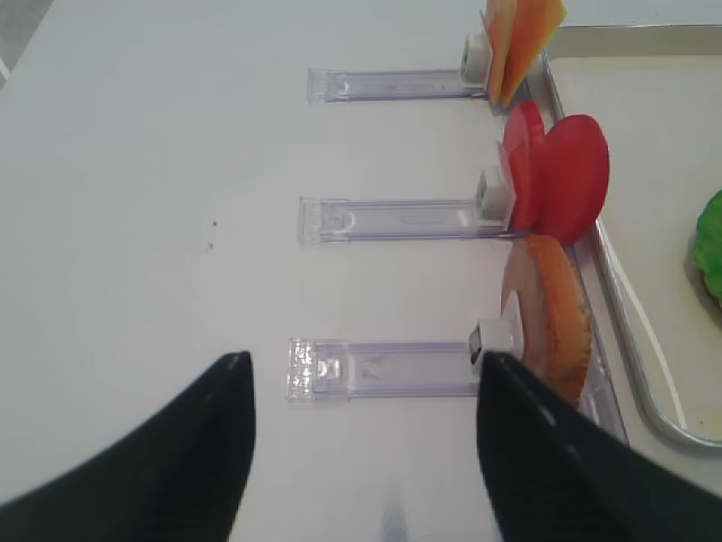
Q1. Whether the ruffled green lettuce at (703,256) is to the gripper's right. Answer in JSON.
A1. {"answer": true}

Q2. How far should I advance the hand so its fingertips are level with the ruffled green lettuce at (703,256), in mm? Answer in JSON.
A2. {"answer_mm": 179}

